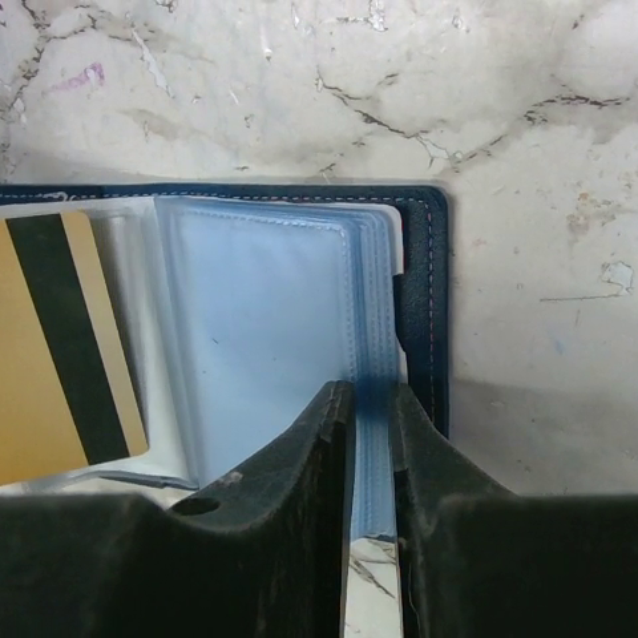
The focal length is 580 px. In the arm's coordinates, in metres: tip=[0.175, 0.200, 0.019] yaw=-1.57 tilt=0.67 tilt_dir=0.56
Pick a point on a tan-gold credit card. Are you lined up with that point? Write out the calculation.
Tan-gold credit card: at (17, 378)
Where the gripper would land, going straight down: (384, 383)
Gap right in the picture ~ -0.097 m
Gap up in the picture ~ 0.000 m
Picture right, in the arm's axes = (cos(yaw), sin(yaw)) = (cos(-1.57), sin(-1.57)) = (0.001, -1.000)
Picture up, in the arm's axes = (-sin(yaw), cos(yaw)) = (1.000, 0.001)
Move = gap right * picture right + gap up * picture up = -0.097 * (0.001, -1.000) + 0.000 * (1.000, 0.001) = (0.000, 0.097) m
Goal = tip + move = (0.175, 0.200) + (0.000, 0.097) = (0.175, 0.297) m
Length of the move = sqrt(0.000**2 + 0.097**2) = 0.097 m
Lined up (within 0.02 m)? 0.097 >= 0.02, so no
